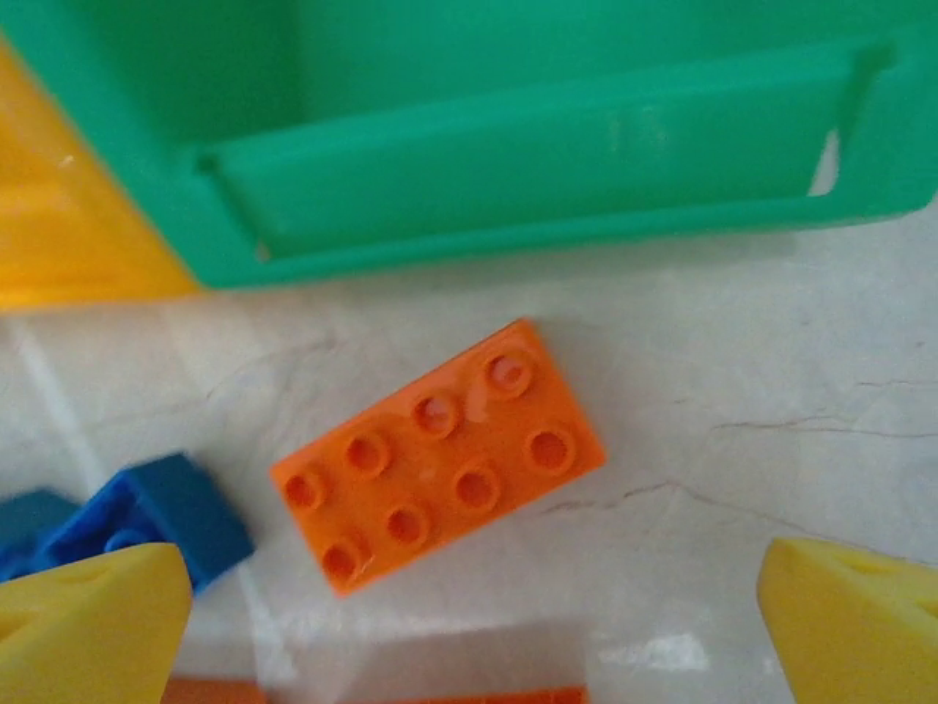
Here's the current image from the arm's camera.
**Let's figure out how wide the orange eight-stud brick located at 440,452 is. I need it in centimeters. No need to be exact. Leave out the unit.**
3

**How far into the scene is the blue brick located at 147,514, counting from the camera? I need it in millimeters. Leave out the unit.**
126

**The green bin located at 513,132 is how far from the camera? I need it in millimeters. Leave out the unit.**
82

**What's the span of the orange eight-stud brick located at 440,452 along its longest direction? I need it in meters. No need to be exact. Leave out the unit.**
0.06

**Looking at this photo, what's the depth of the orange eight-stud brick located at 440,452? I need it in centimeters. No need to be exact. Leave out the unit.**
11

